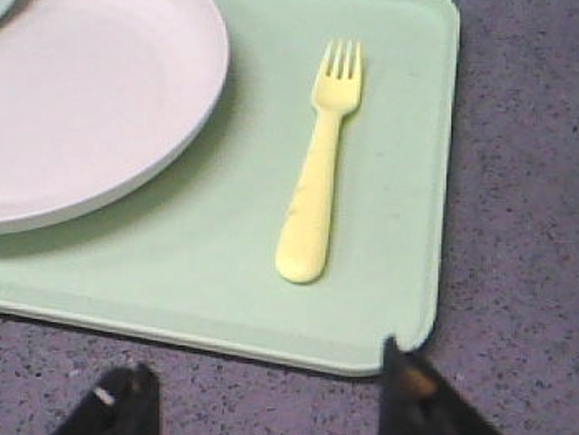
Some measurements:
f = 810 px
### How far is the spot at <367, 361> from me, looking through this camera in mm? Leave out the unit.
334

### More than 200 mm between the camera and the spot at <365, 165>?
Yes

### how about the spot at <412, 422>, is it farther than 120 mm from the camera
No

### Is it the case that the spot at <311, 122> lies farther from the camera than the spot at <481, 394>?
Yes

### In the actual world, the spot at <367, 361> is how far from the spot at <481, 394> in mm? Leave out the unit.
46

